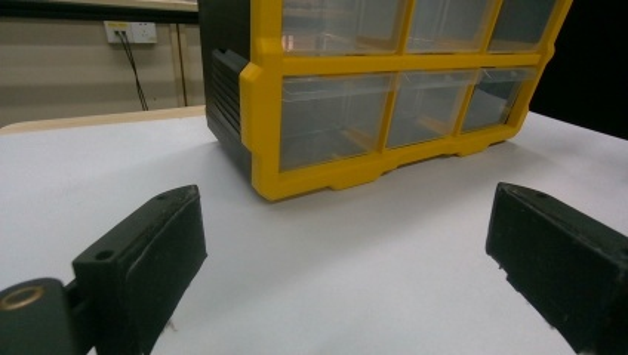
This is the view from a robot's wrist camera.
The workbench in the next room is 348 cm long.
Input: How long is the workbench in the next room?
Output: The workbench in the next room is 348 cm long.
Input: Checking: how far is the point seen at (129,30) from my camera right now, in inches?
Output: approximately 51.6 inches
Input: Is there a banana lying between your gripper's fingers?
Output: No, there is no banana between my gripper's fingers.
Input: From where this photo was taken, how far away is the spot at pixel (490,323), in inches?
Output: approximately 7.7 inches
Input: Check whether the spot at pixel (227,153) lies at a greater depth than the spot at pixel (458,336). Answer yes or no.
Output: yes
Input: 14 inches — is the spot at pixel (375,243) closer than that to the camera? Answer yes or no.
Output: yes
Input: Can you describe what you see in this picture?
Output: I see a black and yellow cabinet with clear drawers on a white surface, with my two black gripper fingers in the foreground and a wall with a socket and cable behind.
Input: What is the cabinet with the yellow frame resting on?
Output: The cabinet is resting on a white tabletop.
